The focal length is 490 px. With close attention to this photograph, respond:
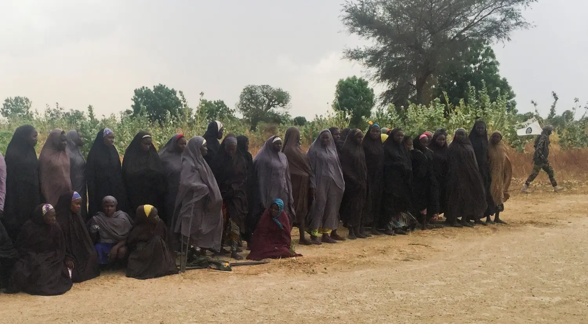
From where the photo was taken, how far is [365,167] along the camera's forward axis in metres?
7.71

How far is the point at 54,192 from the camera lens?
5.48 m

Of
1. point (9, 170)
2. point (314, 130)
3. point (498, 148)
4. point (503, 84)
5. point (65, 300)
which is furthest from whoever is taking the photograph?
point (503, 84)

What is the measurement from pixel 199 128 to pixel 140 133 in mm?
7180

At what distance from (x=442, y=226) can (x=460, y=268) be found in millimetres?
2972

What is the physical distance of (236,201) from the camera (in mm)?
6363

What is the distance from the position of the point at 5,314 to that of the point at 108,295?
2.85 ft

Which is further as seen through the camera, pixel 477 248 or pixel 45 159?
pixel 477 248

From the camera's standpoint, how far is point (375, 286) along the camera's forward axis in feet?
16.3

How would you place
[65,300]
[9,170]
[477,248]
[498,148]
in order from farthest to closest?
[498,148]
[477,248]
[9,170]
[65,300]

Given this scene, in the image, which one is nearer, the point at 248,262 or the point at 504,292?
the point at 504,292

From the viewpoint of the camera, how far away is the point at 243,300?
14.7 feet

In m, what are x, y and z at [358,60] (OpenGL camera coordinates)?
(3.22, 5.07, -24.44)

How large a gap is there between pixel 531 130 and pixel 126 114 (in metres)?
11.9

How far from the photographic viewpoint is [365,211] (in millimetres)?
7836

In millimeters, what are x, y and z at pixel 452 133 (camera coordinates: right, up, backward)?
(4942, 876, -15312)

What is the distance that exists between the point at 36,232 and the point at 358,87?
1231 inches

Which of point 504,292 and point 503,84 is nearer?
point 504,292

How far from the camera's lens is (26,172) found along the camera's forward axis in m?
5.32

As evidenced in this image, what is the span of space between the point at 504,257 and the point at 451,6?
19.2 m

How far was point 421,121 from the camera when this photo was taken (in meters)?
15.5

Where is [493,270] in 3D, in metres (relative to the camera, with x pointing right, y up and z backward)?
(2.28, -1.24, -5.59)

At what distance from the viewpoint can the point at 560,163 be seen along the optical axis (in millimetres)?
15109
